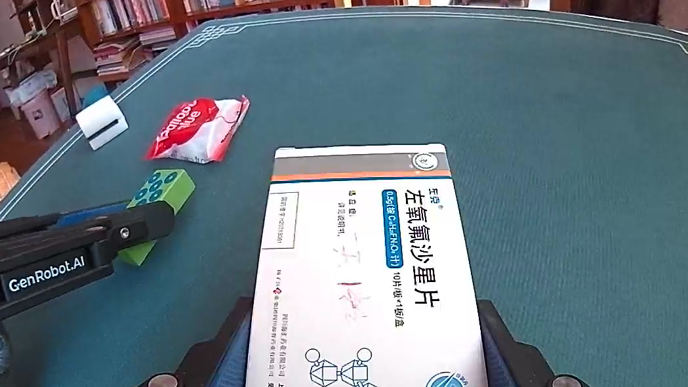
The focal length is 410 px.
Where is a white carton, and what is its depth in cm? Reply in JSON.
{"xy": [363, 336], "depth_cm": 10.3}
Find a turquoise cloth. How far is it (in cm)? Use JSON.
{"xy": [658, 229], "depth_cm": 17.2}
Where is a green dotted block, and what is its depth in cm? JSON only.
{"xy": [166, 185], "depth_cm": 20.7}
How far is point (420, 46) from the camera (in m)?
0.366
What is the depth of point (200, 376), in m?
0.079
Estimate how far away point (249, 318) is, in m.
0.107
